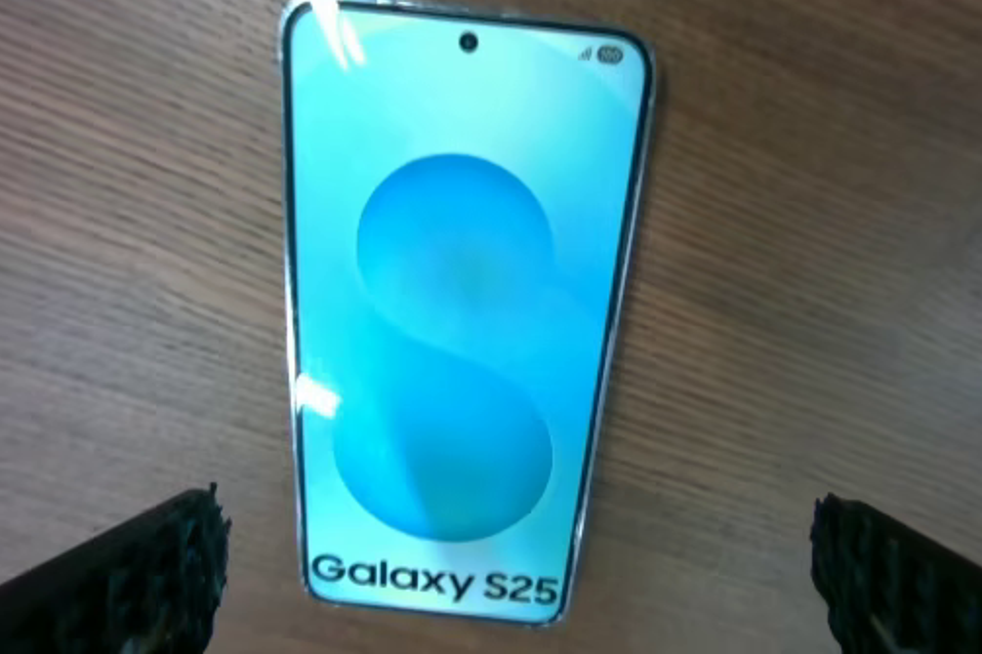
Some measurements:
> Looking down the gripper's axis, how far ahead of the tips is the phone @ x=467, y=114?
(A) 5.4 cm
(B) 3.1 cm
A
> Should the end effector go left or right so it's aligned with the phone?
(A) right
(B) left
B
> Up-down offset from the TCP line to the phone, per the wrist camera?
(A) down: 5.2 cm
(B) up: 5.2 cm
B
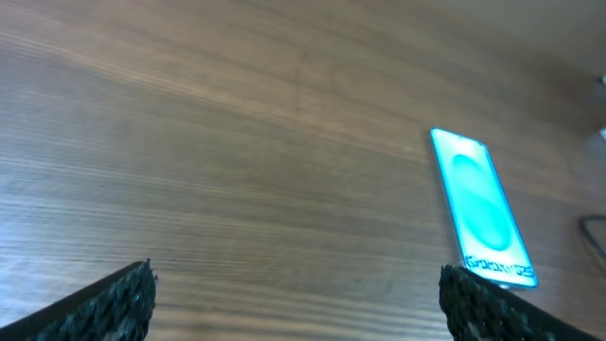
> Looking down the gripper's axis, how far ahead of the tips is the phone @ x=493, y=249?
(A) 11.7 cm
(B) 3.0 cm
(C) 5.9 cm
A
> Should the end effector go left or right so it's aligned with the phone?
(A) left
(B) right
B
